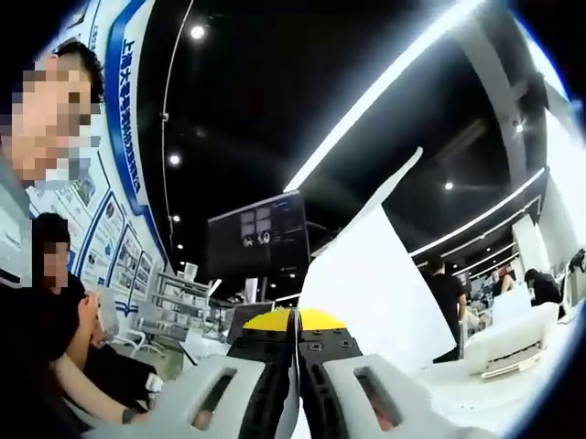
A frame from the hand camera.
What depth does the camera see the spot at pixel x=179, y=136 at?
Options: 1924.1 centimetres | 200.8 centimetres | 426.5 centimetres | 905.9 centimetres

200.8 centimetres

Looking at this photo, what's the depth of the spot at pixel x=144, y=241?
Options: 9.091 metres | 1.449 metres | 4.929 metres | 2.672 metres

2.672 metres

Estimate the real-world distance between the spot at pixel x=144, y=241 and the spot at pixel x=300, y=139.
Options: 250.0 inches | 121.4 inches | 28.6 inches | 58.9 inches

121.4 inches

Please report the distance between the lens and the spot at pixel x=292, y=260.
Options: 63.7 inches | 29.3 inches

29.3 inches

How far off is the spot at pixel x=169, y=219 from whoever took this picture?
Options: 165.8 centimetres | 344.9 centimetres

344.9 centimetres

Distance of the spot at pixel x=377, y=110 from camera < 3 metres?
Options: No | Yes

Yes

